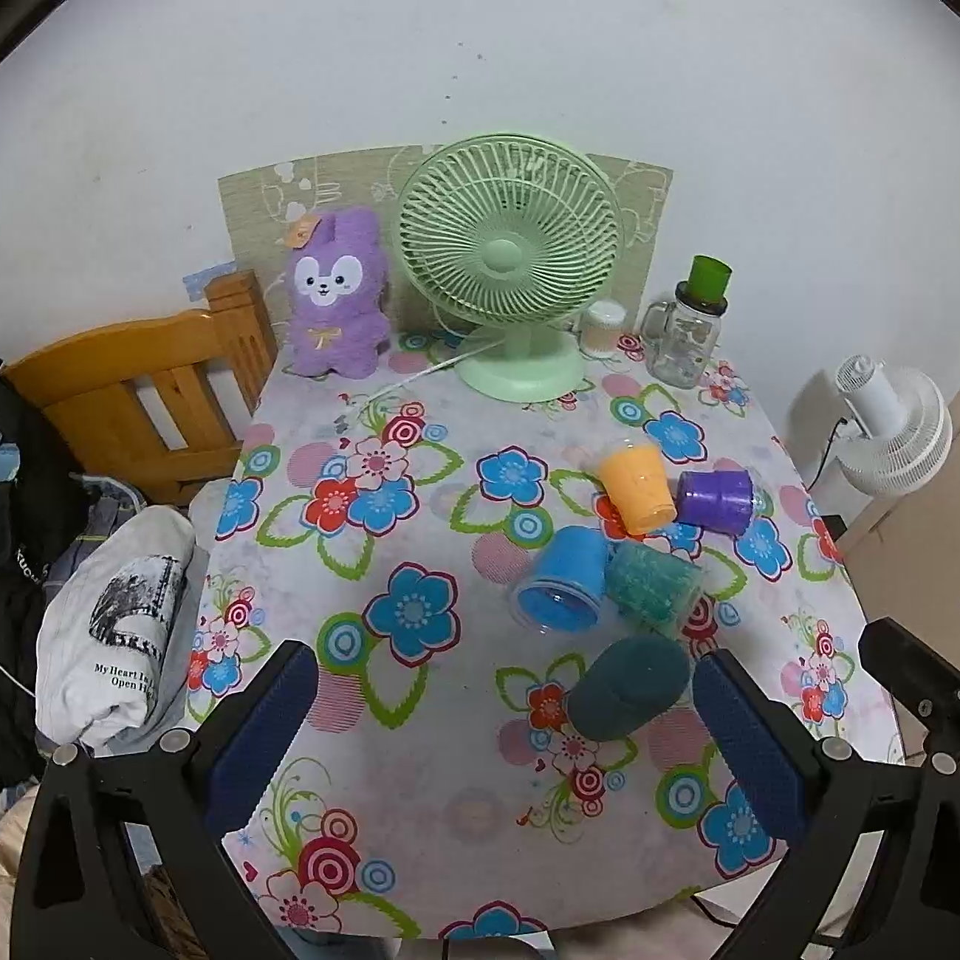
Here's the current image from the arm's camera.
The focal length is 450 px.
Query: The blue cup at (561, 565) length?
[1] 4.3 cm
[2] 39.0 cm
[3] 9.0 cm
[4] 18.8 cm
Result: 3
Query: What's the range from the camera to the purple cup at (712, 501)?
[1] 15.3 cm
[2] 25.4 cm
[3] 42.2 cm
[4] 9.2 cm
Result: 3
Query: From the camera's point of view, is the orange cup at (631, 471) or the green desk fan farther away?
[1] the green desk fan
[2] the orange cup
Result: 2
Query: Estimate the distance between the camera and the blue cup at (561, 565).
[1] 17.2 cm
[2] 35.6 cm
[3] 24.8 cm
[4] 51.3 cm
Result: 2
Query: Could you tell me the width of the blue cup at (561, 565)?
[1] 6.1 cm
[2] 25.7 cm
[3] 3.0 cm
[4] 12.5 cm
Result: 1
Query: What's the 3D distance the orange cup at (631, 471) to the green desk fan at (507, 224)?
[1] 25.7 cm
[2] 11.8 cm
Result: 1
